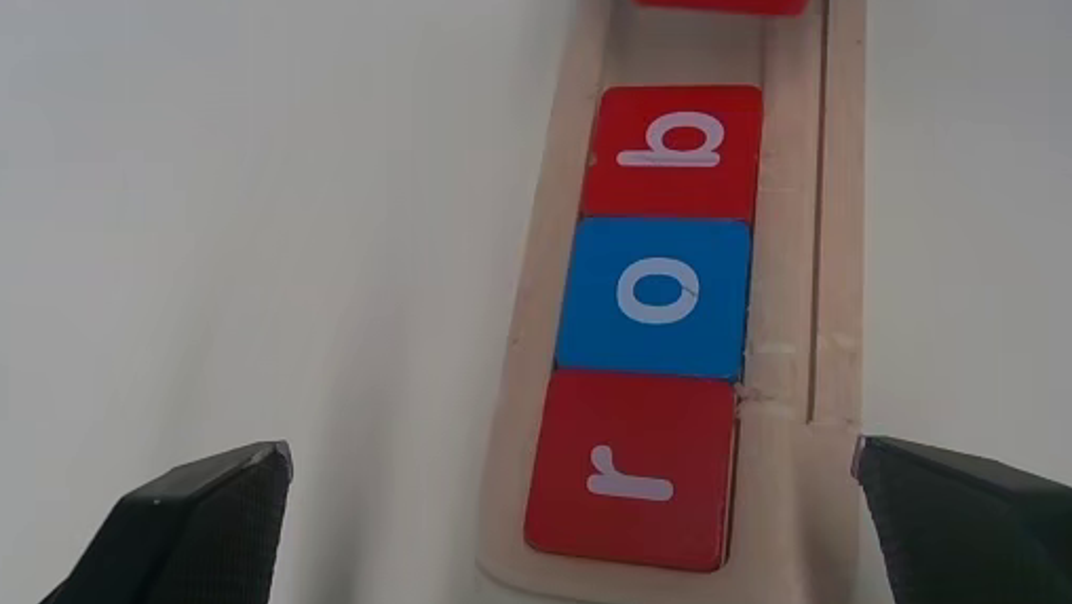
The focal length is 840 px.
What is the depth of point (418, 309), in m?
0.159
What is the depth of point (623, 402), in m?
0.125
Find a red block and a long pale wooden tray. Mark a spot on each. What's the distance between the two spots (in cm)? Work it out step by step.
Red block: at (632, 472), depth: about 12.1 cm
Long pale wooden tray: at (788, 571), depth: about 11.9 cm
Difference in the image plane: about 2.6 cm
Depth difference = 12.1 - 11.9 = 0.2 cm
Straight-line distance = sqrt(difference in the image plane^2 + depth difference^2) = sqrt(2.6^2 + 0.2^2) = 2.6 cm
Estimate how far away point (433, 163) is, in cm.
17.2
